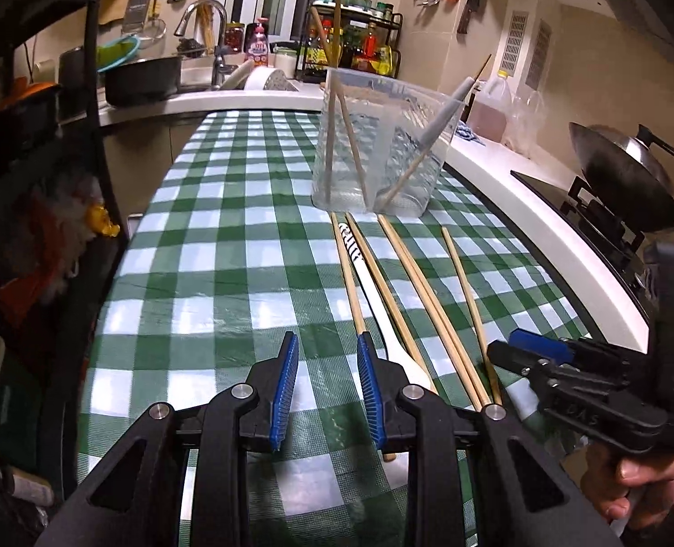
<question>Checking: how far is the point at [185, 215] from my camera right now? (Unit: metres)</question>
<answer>~0.254 metres</answer>
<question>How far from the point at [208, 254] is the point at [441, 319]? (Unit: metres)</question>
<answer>~0.202 metres</answer>
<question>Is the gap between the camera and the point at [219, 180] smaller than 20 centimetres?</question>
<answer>Nope</answer>
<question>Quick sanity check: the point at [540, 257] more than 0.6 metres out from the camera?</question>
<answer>Nope</answer>
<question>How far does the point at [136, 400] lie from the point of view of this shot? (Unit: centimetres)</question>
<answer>~12.1 centimetres</answer>
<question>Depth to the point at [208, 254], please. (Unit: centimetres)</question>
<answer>~21.9 centimetres</answer>
